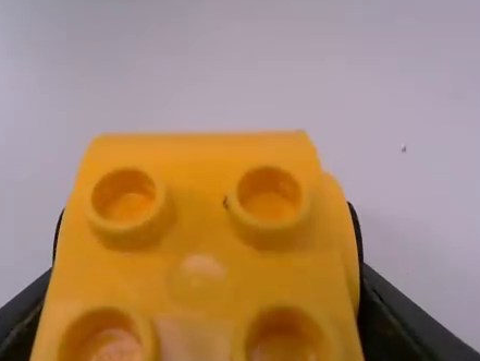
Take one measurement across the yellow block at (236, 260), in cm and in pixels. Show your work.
Real size ≈ 5.1 cm
Edges: (54, 260), (357, 260)
Size in the image = 357 - 54 = 303 px
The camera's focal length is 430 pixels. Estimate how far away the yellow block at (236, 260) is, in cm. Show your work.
Distance = focal length × real size / size in the image = 430 × 5.1 / 303 = 7.2 cm
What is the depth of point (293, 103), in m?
0.151
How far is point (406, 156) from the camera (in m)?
0.132
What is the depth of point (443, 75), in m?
0.154
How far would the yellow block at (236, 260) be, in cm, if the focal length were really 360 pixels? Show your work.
Distance = focal length × real size / size in the image = 360 × 5.1 / 303 = 6.1 cm
